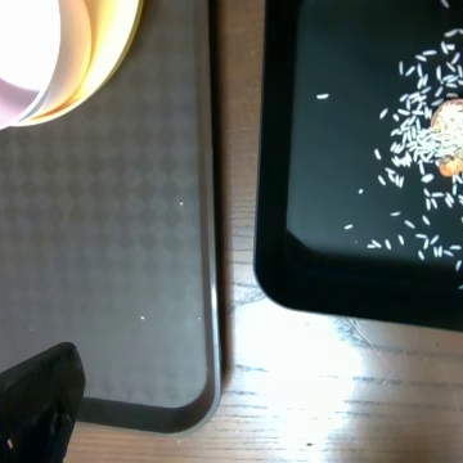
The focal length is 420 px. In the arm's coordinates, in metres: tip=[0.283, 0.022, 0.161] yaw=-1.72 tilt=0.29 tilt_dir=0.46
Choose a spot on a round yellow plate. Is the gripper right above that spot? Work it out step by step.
Round yellow plate: at (111, 19)
Where the gripper would land: (330, 233)
Error right in the picture: about -0.125 m
Error up in the picture: about 0.123 m
Picture right, in the arm's axes = (cos(yaw), sin(yaw)) = (cos(-1.72), sin(-1.72)) = (-0.149, -0.989)
Picture up, in the arm's axes = (-sin(yaw), cos(yaw)) = (0.989, -0.149)
Move = error right * picture right + error up * picture up = -0.125 * (-0.149, -0.989) + 0.123 * (0.989, -0.149) = (0.140, 0.105) m
Goal = tip + move = (0.283, 0.022) + (0.140, 0.105) = (0.423, 0.127) m
Distance to move = sqrt(0.140^2 + 0.105^2) = 0.175 m
Lined up (within 0.02 m)? 0.175 >= 0.02, so no
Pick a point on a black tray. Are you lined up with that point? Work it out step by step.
Black tray: at (340, 40)
Where the gripper would land: (330, 233)
Error right in the picture: about 0.002 m
Error up in the picture: about 0.112 m
Picture right, in the arm's axes = (cos(yaw), sin(yaw)) = (cos(-1.72), sin(-1.72)) = (-0.149, -0.989)
Picture up, in the arm's axes = (-sin(yaw), cos(yaw)) = (0.989, -0.149)
Move = error right * picture right + error up * picture up = 0.002 * (-0.149, -0.989) + 0.112 * (0.989, -0.149) = (0.110, -0.019) m
Goal = tip + move = (0.283, 0.022) + (0.110, -0.019) = (0.393, 0.003) m
Distance to move = sqrt(0.110^2 + (-0.019)^2) = 0.112 m
Lined up (within 0.02 m)? 0.112 >= 0.02, so no
